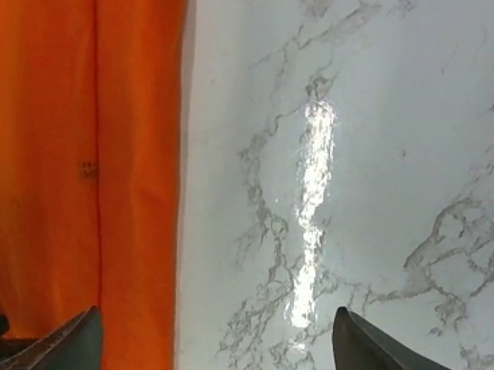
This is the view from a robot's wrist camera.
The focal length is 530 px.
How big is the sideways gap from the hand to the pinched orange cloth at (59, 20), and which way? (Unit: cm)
7.1 to the left
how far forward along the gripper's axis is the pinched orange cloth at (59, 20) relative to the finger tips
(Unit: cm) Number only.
15.3
